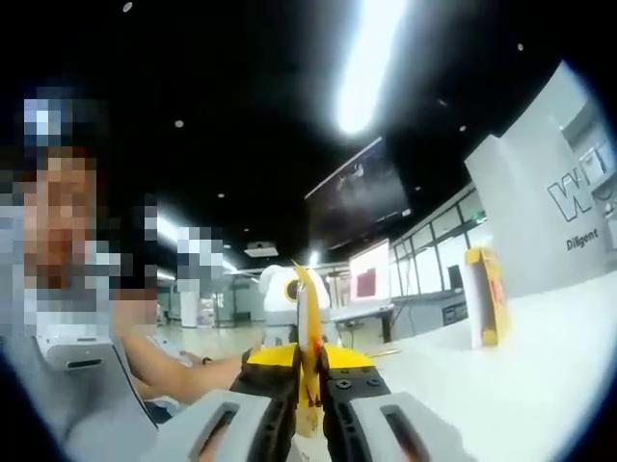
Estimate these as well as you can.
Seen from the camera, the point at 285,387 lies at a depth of 70 mm.
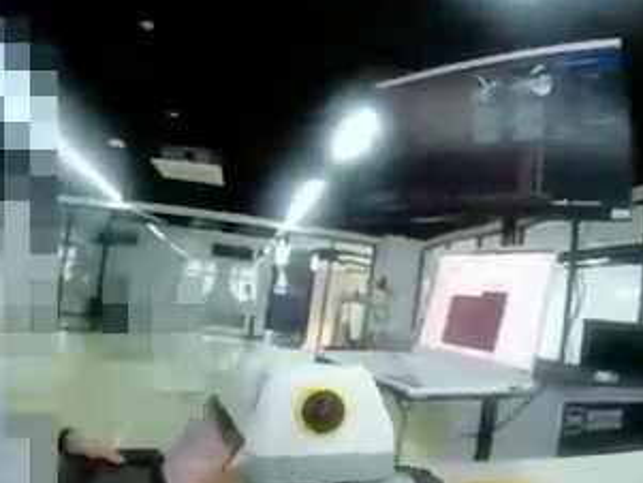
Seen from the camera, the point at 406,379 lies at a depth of 642 mm.
